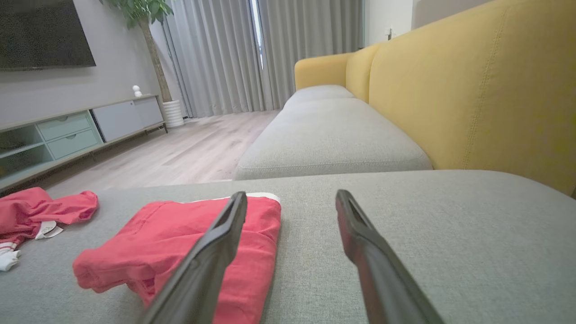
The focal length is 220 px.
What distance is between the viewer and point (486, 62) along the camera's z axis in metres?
0.422

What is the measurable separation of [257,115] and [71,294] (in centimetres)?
318.6

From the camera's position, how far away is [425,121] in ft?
2.082

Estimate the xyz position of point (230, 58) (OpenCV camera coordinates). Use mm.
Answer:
(-891, -1859, 3363)

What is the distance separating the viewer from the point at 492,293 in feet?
0.598

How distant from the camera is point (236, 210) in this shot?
0.314ft

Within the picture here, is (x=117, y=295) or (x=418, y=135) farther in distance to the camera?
(x=418, y=135)

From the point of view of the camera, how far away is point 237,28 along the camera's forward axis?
10.388 feet

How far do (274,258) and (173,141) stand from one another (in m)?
2.583

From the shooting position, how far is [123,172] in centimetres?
171.3

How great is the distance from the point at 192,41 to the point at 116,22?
1016 millimetres

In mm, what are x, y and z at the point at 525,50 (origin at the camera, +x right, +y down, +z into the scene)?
(441, -242, 384)

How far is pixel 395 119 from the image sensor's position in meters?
0.892

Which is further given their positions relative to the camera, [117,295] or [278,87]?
[278,87]

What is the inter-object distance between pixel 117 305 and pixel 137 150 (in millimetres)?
2500

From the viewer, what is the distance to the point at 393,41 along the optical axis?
1065mm

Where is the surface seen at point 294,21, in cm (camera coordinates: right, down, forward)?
(7.7, -220.6, 304.5)

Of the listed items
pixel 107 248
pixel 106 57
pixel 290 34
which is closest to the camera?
pixel 107 248

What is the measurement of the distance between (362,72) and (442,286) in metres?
1.594

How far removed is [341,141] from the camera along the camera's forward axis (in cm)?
64.3

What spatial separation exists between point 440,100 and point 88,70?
309.2 centimetres

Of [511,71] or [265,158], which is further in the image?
[265,158]

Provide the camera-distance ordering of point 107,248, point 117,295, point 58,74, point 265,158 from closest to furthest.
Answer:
point 107,248, point 117,295, point 265,158, point 58,74
